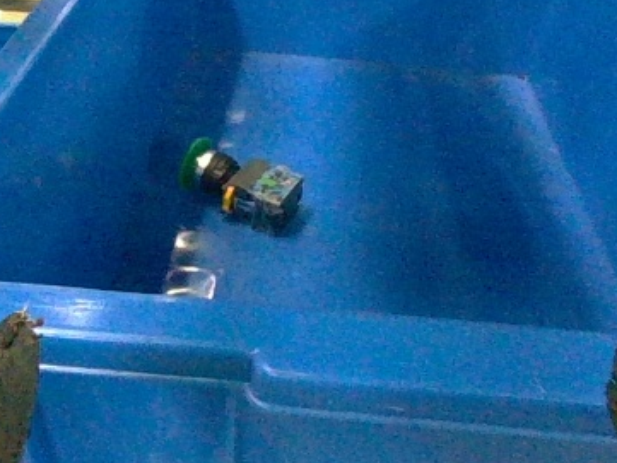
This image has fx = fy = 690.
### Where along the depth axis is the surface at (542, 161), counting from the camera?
53.9cm.

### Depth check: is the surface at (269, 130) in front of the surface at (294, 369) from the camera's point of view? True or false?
False.

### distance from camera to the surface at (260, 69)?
60.0cm.

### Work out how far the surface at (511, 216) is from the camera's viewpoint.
48.6cm.

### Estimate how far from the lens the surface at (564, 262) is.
45.6cm.

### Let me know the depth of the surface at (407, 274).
43.4cm.

